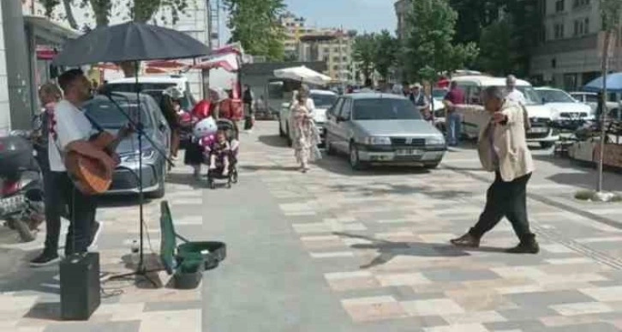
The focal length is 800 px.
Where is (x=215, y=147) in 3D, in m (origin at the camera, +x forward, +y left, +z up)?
(12.91, 1.54, 0.30)

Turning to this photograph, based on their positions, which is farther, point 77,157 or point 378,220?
point 378,220

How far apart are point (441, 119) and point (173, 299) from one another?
64.7ft

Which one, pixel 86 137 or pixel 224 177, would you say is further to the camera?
pixel 224 177

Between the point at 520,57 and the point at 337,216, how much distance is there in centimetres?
5877

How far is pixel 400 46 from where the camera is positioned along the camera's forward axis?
7344 cm

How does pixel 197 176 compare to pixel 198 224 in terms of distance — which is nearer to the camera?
pixel 198 224

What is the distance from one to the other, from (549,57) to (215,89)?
55.0 metres

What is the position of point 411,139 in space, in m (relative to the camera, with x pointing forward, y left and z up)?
(14.61, -1.83, 0.48)

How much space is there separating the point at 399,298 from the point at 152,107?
789 cm

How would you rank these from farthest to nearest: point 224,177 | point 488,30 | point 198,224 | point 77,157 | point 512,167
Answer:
point 488,30 → point 224,177 → point 198,224 → point 512,167 → point 77,157

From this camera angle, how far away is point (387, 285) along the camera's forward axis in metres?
6.71

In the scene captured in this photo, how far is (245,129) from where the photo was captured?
28156mm

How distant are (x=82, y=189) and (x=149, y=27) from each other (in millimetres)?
1572

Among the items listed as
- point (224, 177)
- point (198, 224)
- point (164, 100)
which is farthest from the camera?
point (164, 100)

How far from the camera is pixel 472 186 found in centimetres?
1292

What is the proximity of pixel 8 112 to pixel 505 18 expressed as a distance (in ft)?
176

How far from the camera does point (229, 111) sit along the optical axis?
44.1 feet

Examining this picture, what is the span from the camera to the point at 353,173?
14.9 m

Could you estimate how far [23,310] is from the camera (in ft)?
20.1

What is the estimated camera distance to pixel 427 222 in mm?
9602

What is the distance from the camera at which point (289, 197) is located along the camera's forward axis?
11.8 meters

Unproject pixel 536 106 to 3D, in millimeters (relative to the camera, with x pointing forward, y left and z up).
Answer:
(20391, -5743, 1504)
